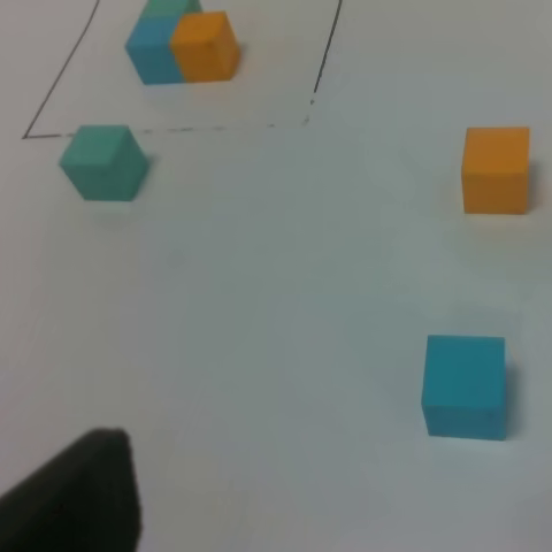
Prompt: How far is the fingertip position from the loose blue cube @ (465, 386)? Round it.
Response: 0.24 meters

Prompt: The loose orange cube @ (496, 170) sits on which side of the fingers, left or right?
Response: right

Prompt: what's the forward distance to the loose orange cube @ (496, 170) from the fingertips along the gripper's pointing direction
Round it.
Response: 0.33 meters

